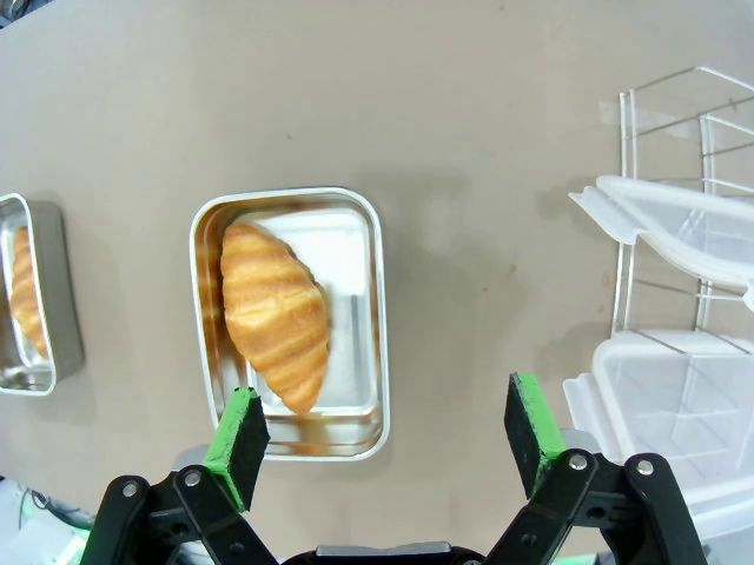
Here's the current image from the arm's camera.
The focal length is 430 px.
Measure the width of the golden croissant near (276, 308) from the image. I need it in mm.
73 mm
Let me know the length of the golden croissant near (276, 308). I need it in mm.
121 mm
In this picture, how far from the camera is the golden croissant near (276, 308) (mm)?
277 mm
